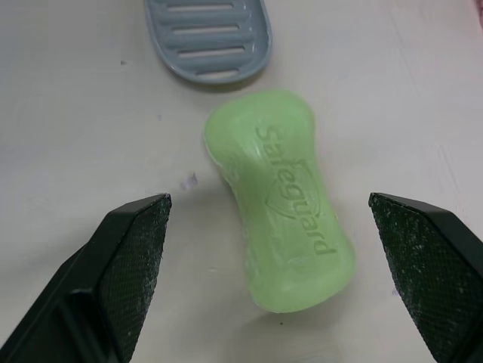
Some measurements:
I'm about to grab the green soap bar. How wide is it? Roughly is fine. about 37 mm
What is the real-world size of the green soap bar at its longest? Roughly is fine. about 91 mm
Looking at this photo, what's the depth of the green soap bar? Roughly is fine. about 118 mm
